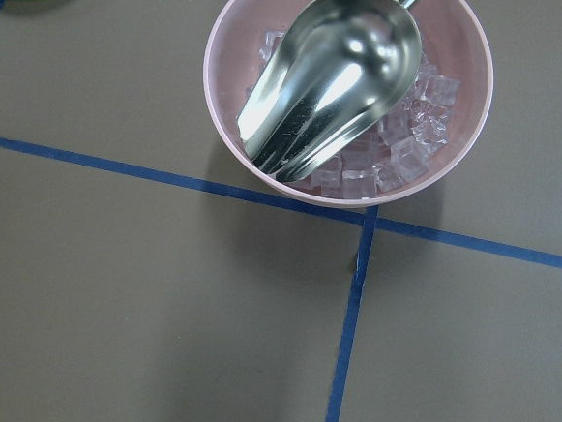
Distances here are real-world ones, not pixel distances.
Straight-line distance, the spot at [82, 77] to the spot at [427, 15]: 31.0 centimetres.
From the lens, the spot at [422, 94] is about 35.1 centimetres away.
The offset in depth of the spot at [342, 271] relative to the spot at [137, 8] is -6.5 centimetres.
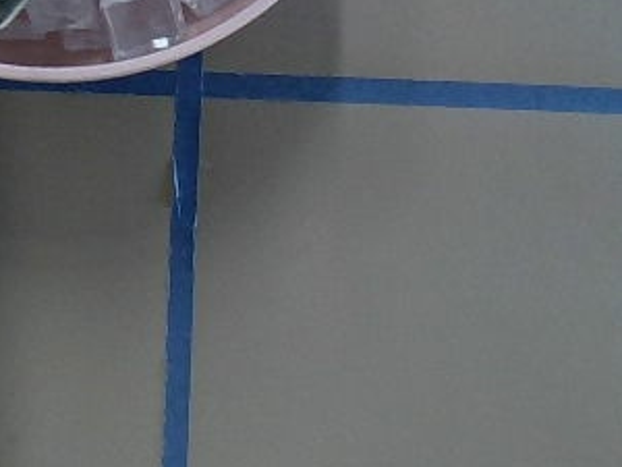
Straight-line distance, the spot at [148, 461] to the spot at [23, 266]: 8.9 centimetres.
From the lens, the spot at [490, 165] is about 38.8 centimetres away.
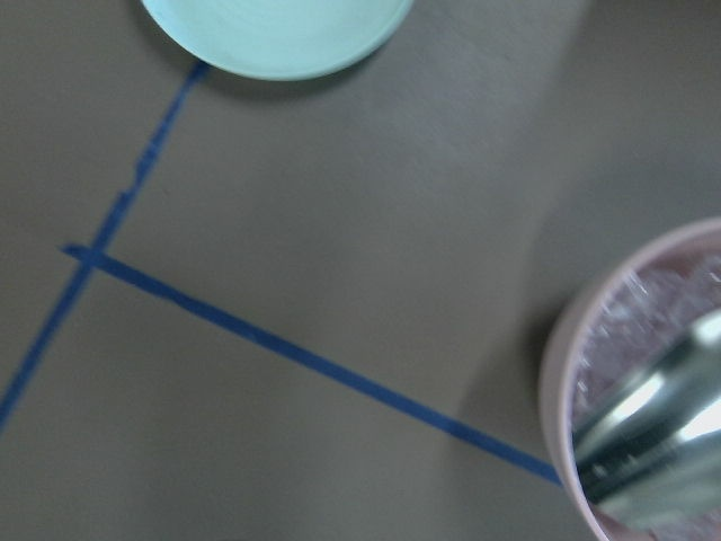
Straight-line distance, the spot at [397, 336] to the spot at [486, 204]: 10.5 centimetres.
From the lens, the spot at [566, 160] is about 35.1 centimetres away.
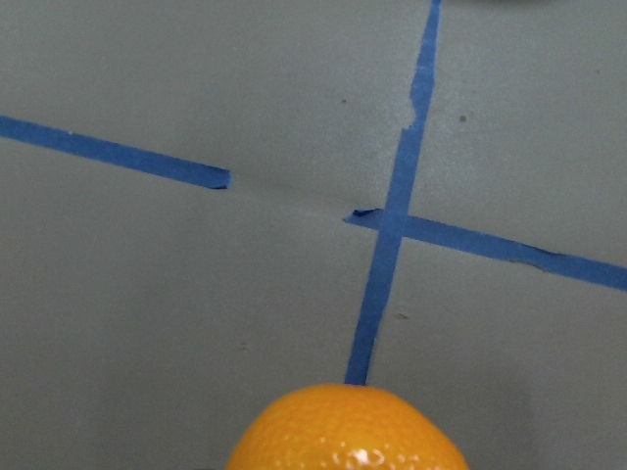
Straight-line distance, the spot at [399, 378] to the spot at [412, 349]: 1.2 centimetres.
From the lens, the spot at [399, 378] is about 17.2 centimetres away.
